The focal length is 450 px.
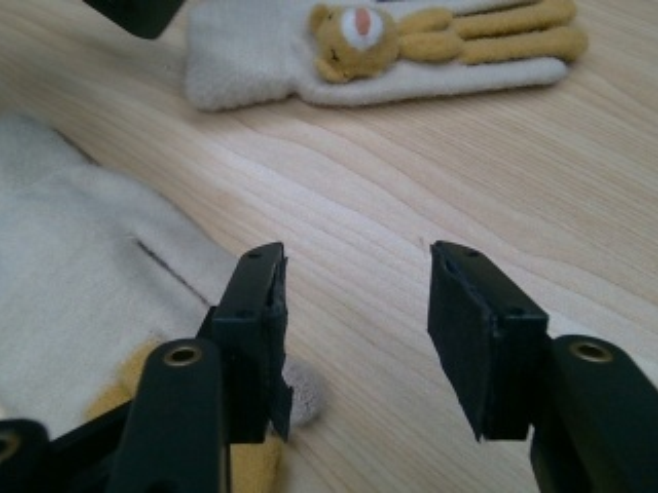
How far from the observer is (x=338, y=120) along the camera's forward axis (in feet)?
0.71

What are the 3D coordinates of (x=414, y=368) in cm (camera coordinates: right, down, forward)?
(3.1, 4.5, 16.4)

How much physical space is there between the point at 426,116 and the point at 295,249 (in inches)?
3.73

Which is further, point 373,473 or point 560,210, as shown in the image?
point 560,210

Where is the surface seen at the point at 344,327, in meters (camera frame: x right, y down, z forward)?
(0.006, 0.031, 0.172)

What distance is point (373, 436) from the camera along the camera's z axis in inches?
6.07

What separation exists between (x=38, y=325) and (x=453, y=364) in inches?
5.51

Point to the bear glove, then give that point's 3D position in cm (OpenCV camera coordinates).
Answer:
(379, 48), at (2.3, -9.2, 20.8)

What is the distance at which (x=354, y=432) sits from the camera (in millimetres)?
155

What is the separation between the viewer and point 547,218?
19.1cm

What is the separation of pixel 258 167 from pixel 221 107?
0.125ft

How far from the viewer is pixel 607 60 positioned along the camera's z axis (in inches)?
9.13

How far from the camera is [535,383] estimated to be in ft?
0.24

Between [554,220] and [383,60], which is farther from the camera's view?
[383,60]

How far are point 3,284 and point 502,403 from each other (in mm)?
170

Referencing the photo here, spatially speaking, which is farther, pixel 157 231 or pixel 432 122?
pixel 432 122

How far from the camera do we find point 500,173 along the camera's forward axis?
20.2cm

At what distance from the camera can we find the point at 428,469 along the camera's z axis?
149 mm
